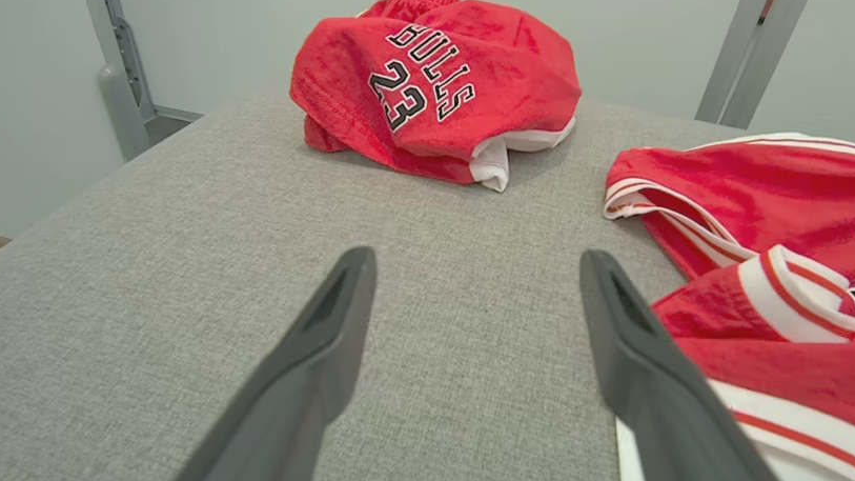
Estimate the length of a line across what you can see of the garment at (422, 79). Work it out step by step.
Real size ≈ 17.0 cm
Edge pixels: (302, 47), (573, 119)
Size in the image = √((573 − 302)² + (119 − 47)²) = 280 px
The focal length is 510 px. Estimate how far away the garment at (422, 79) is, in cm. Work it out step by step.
Depth = focal length × real size ÷ size in the image = 510 × 17.0 ÷ 280 = 31.0 cm
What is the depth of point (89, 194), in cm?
31.1
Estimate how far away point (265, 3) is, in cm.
81.2
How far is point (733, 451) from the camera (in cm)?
6.3
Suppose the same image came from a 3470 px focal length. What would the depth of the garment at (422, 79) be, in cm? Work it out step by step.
Depth = focal length × real size ÷ size in the image = 3470 × 17.0 ÷ 280 = 210.7 cm
